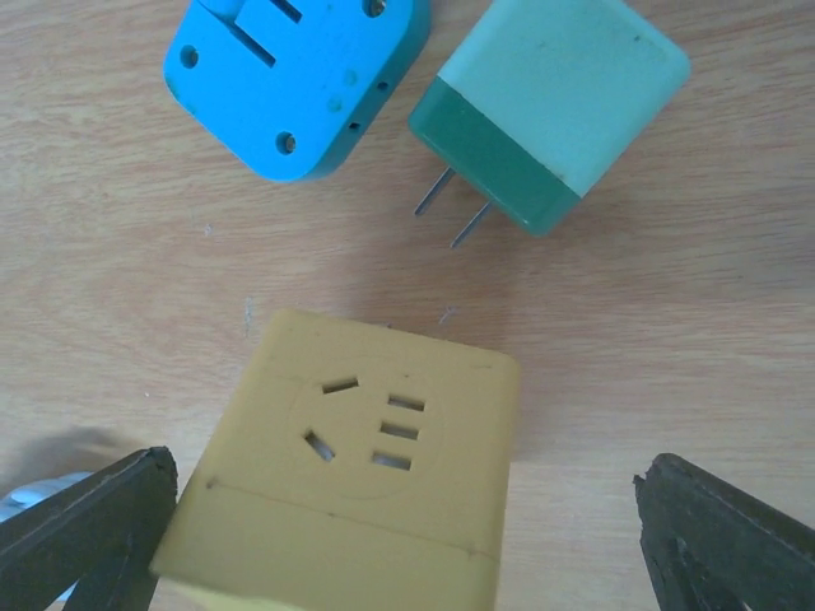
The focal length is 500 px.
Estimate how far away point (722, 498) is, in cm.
6.9
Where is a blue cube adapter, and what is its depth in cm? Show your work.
Location: (287, 79)
Edges: (171, 91), (392, 91)
Span in pixels = 392 - 171 = 221 px
Physical span ~ 6.1 cm
Distance = focal length * physical span / span in pixels = 500 * 6.1 / 221 = 13.8 cm
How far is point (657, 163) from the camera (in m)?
0.121
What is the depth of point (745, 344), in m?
0.126
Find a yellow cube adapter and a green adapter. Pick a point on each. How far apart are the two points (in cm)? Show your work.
Yellow cube adapter: pixel (347, 490), depth ~ 8.7 cm
Green adapter: pixel (553, 83), depth ~ 9.9 cm
Difference across the image ~ 8.6 cm
Depth difference = 9.9 - 8.7 = 1.2 cm
Total distance = sqrt(difference across the image**2 + depth difference**2) = sqrt(8.6**2 + 1.2**2) = 8.7 cm
